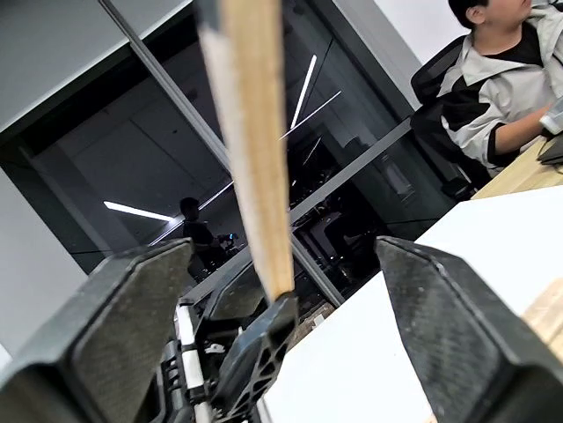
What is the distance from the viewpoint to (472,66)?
0.852 meters

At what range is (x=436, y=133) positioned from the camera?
109.5 cm

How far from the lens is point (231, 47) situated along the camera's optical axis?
0.199 ft

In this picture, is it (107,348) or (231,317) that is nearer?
(107,348)

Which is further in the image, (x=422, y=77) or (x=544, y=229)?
(x=422, y=77)

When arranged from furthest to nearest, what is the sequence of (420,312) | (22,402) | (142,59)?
(142,59), (420,312), (22,402)

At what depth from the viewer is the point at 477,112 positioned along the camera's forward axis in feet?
2.820

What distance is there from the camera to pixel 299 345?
1.837 feet

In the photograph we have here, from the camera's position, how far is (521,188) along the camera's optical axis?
516 mm

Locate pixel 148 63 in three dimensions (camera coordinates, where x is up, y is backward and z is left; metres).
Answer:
(0.901, -1.464, 0.726)

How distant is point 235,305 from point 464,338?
0.397 feet

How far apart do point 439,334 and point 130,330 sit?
0.239ft

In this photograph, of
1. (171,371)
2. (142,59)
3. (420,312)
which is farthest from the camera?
(142,59)

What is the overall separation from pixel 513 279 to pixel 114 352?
16.65 inches

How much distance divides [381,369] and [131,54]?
1867mm

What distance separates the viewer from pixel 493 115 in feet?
2.752

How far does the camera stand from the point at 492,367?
0.159 feet

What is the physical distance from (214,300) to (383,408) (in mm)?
261

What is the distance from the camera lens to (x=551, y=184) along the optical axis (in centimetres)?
45.4

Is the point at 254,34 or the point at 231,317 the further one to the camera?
the point at 231,317

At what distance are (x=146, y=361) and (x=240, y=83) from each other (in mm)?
74

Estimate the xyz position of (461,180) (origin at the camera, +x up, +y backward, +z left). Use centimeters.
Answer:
(19.4, -109.3, -73.8)

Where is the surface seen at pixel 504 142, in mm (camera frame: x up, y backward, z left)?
(264, -824, -692)
